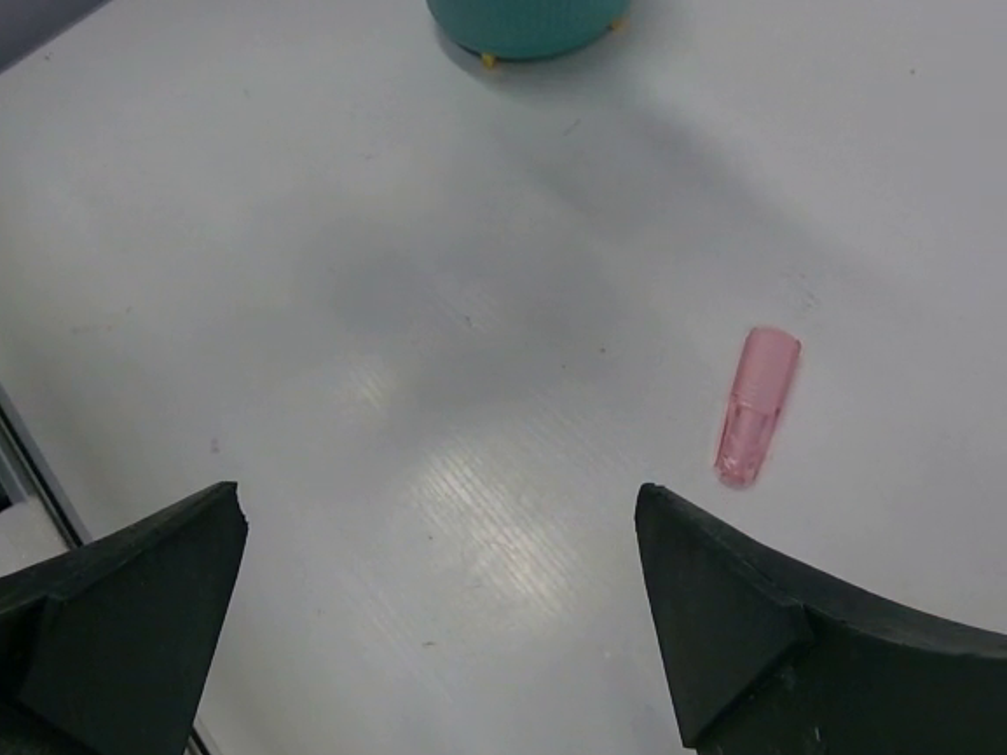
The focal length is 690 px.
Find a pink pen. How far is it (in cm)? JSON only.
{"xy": [772, 353], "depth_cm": 35.0}
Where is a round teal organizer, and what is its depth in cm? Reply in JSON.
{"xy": [515, 30], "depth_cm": 42.1}
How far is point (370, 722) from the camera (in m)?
0.32
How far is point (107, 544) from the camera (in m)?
0.11
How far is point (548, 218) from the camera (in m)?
0.41
